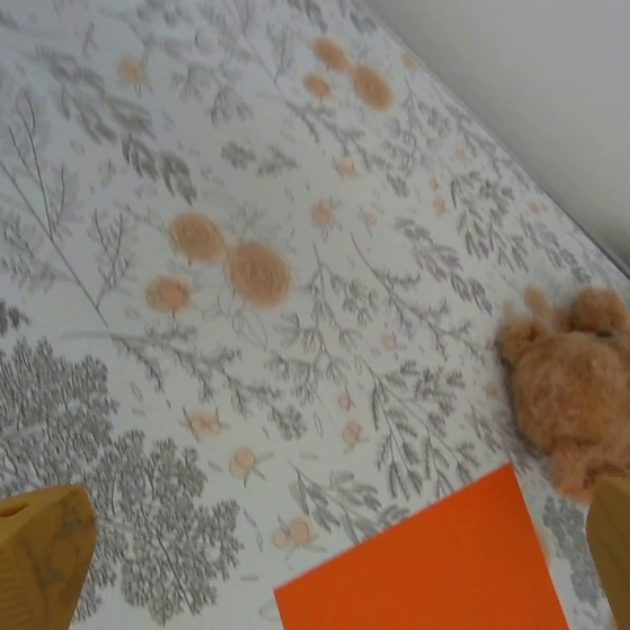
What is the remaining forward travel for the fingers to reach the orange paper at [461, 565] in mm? 151 millimeters
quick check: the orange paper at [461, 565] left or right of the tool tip right
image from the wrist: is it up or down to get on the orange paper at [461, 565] down
